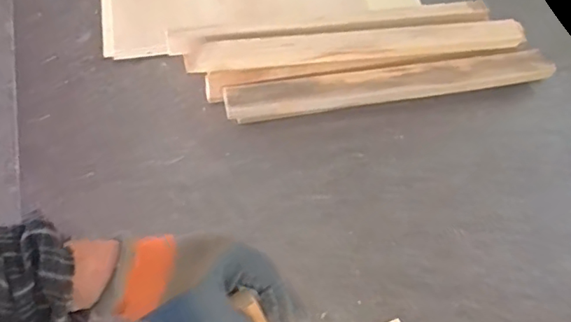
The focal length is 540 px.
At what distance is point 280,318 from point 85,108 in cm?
43.5

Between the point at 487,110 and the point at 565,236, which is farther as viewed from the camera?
the point at 487,110

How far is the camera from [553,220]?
26.09 inches

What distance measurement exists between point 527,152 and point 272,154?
0.33 meters

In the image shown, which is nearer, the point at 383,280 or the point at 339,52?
the point at 383,280

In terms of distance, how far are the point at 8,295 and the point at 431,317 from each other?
426 millimetres

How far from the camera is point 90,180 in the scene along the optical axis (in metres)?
0.66

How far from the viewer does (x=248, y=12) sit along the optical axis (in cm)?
76.8

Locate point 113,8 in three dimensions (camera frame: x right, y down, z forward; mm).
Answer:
(-247, -219, 772)

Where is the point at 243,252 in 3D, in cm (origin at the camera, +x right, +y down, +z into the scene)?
(-3.2, 6.9, 40.7)

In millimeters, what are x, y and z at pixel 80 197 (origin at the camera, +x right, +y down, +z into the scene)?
(-246, 43, 644)

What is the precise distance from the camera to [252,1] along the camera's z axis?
774 mm

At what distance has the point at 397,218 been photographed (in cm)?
64.4

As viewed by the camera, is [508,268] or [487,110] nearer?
[508,268]

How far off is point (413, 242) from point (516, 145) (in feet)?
0.68

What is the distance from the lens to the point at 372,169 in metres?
0.68

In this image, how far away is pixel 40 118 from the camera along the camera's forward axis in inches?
27.50

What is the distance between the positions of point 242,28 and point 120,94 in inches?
7.32

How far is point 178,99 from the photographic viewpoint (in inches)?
27.95

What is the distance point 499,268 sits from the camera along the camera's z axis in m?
0.62

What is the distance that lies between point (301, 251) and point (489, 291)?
217 mm
